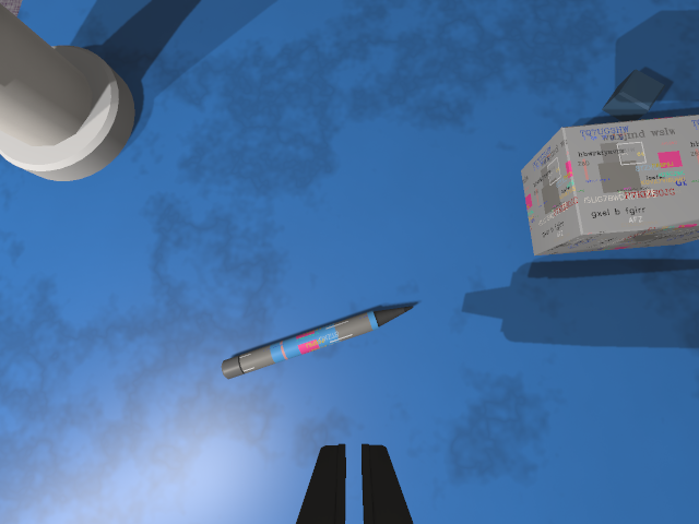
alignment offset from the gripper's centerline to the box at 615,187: Right 124 millimeters and up 72 millimeters.
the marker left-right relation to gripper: Left.
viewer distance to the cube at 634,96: 224 millimeters.
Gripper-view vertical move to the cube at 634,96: Up.
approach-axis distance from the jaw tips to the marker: 103 millimeters.
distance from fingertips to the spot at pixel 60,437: 215 millimeters.
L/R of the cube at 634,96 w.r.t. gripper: Right.
